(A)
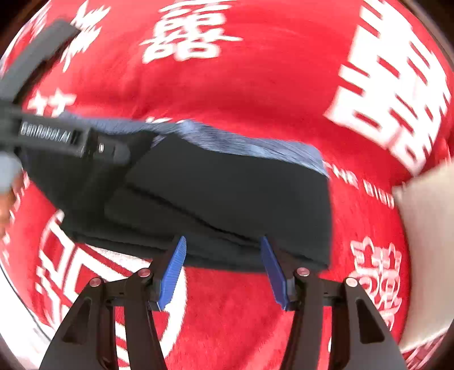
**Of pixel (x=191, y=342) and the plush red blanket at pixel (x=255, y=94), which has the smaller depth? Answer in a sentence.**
Measured from the camera, the closer of pixel (x=191, y=342) and the plush red blanket at pixel (x=255, y=94) is pixel (x=191, y=342).

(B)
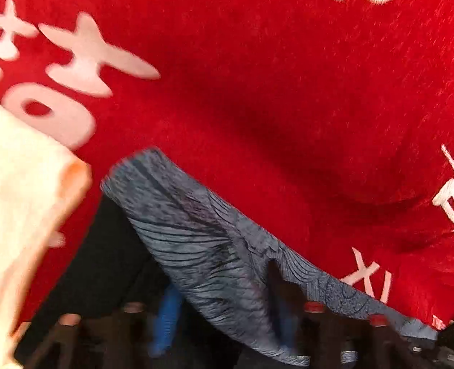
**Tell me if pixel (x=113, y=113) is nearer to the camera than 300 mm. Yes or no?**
Yes

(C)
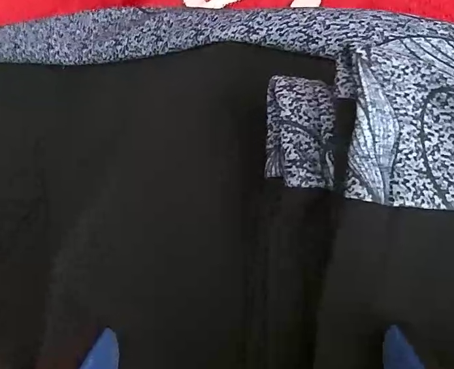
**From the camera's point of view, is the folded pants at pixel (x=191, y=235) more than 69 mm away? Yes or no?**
Yes

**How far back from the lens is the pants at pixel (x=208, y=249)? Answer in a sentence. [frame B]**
Looking through the camera, the pants at pixel (x=208, y=249) are about 124 mm away.

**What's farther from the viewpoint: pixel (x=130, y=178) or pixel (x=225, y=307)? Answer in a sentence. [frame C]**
Between pixel (x=225, y=307) and pixel (x=130, y=178), the one that lies farther from the camera is pixel (x=130, y=178).

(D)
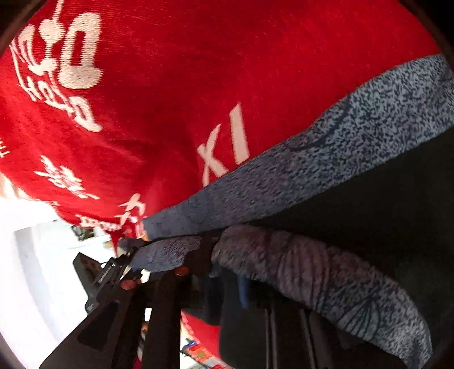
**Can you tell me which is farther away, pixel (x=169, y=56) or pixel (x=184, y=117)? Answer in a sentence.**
Comparing how far pixel (x=169, y=56) and pixel (x=184, y=117) are from the camera, the farther is pixel (x=184, y=117).

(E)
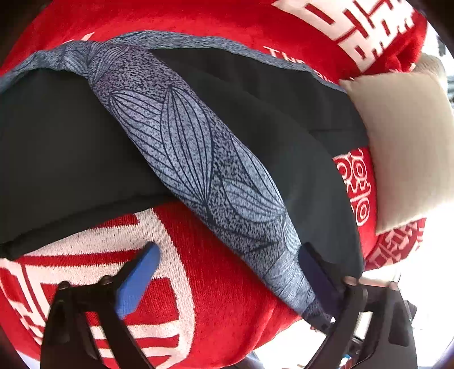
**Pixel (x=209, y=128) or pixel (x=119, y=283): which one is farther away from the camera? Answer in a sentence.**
Seen from the camera, of pixel (x=209, y=128) and pixel (x=119, y=283) the further one is pixel (x=209, y=128).

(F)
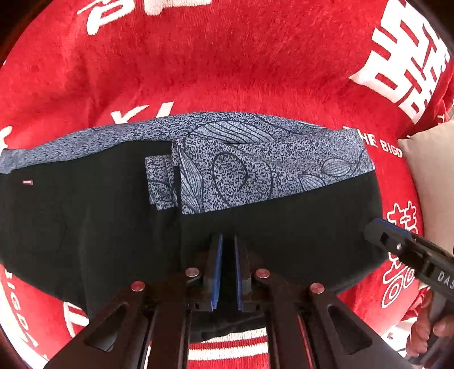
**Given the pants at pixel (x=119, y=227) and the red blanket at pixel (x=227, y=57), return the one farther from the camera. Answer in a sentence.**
Of the two, the pants at pixel (x=119, y=227) and the red blanket at pixel (x=227, y=57), the farther is the red blanket.

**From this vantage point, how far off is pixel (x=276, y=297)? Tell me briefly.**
The camera is separated from pixel (x=276, y=297) by 65 mm.

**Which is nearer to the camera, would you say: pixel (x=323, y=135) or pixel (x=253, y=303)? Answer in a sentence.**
Of pixel (x=323, y=135) and pixel (x=253, y=303), the lower depth value goes to pixel (x=253, y=303).

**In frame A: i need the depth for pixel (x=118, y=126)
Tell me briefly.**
Pixel (x=118, y=126) appears at a camera distance of 258 mm.

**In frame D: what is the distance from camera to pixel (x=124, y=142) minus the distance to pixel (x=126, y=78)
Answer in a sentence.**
From the viewpoint, pixel (x=124, y=142) is farther than pixel (x=126, y=78) by approximately 94 mm.

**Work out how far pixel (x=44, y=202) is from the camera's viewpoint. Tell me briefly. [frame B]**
In camera coordinates, pixel (x=44, y=202) has a depth of 115 mm.

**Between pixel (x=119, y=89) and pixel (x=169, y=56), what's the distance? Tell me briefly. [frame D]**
The estimated distance from pixel (x=169, y=56) to pixel (x=119, y=89) is 55 mm.

